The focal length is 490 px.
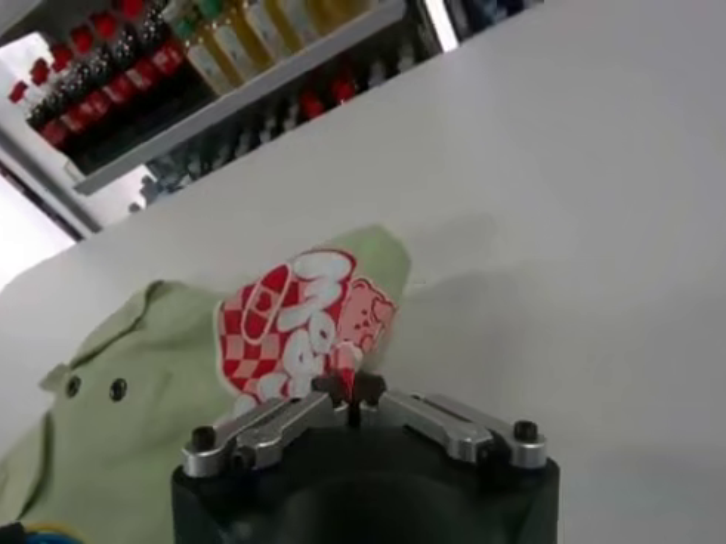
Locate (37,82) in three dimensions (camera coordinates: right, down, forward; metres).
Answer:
(-0.717, -0.419, 1.039)

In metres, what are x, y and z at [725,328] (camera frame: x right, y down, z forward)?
(0.137, 0.022, 0.191)

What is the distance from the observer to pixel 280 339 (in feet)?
0.831

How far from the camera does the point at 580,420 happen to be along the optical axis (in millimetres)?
193

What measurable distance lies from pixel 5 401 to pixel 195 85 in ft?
2.626

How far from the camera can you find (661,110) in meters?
0.287

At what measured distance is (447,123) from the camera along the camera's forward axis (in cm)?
38.5

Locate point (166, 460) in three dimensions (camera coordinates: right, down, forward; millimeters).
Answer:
(-117, 112, 284)

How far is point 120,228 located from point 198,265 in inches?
8.73

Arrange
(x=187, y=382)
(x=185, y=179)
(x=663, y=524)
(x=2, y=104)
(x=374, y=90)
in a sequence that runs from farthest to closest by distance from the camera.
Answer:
(x=2, y=104), (x=185, y=179), (x=374, y=90), (x=187, y=382), (x=663, y=524)

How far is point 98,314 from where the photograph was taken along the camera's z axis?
1.520 feet

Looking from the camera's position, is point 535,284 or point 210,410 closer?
point 535,284

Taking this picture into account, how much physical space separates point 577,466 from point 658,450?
1.07 inches

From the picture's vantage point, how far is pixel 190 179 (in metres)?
1.177

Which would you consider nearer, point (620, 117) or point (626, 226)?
point (626, 226)

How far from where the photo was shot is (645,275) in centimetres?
22.1

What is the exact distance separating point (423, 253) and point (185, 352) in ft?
0.596

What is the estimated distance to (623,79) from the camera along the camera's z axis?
0.320 metres

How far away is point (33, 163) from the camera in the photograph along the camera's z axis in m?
1.877

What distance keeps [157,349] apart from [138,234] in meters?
0.235

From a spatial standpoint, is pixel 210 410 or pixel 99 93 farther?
pixel 99 93

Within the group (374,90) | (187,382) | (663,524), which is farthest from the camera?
(374,90)

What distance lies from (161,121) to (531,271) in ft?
3.448
